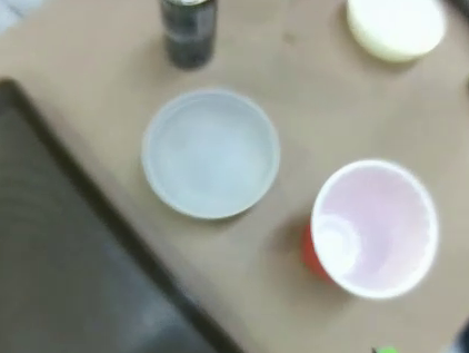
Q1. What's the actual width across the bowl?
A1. about 116 millimeters

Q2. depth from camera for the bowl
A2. about 350 millimeters

